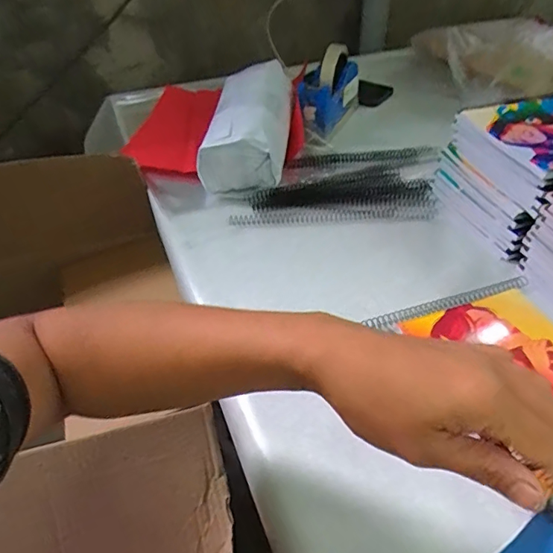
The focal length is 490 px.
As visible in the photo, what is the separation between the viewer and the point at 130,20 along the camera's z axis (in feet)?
2.701

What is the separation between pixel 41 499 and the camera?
1.686ft

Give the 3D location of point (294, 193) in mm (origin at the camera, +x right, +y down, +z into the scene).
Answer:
(24, -110, 640)

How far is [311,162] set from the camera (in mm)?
673

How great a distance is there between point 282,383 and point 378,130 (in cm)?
66.5

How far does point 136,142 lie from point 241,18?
0.398 m

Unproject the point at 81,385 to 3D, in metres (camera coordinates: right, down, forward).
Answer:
(-0.125, 0.070, 0.312)

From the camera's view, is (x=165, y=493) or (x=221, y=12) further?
(x=221, y=12)

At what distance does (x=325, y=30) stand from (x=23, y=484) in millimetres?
1013

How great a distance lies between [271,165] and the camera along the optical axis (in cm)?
61.1

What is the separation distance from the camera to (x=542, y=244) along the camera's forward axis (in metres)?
0.511

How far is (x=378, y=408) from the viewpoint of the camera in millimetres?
232

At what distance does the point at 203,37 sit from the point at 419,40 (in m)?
0.427

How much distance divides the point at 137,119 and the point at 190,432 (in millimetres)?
601

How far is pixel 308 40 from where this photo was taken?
105.5cm

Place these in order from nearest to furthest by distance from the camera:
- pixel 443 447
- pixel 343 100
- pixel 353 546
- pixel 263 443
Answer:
1. pixel 443 447
2. pixel 353 546
3. pixel 263 443
4. pixel 343 100

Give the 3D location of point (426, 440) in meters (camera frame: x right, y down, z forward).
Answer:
(0.070, 0.076, 0.226)

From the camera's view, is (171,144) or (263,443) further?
(171,144)

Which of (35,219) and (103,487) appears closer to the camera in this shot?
(103,487)

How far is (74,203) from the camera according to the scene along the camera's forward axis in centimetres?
68.9

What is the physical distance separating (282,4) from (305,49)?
0.372 ft

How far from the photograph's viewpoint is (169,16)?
849mm

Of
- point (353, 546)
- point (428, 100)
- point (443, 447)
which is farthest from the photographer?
point (428, 100)
